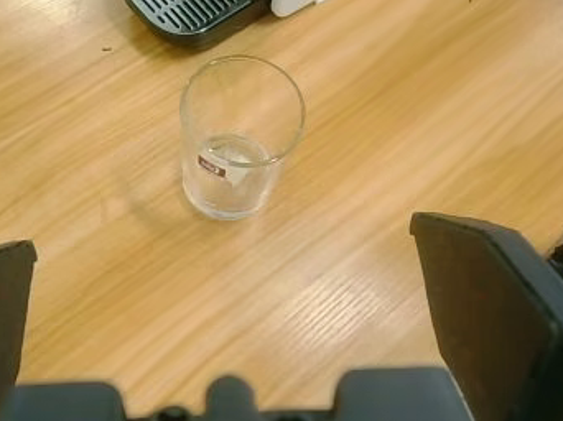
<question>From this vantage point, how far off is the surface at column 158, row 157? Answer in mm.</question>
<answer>about 354 mm</answer>
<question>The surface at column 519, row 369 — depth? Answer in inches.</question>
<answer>about 3.2 in</answer>
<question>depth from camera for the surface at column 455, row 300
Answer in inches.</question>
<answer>about 4.1 in</answer>
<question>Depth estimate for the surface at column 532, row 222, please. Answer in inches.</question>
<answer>about 15.8 in</answer>
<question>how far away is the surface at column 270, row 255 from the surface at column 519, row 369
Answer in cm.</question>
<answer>about 26.3 cm</answer>
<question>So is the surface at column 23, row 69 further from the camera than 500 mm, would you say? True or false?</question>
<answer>false</answer>
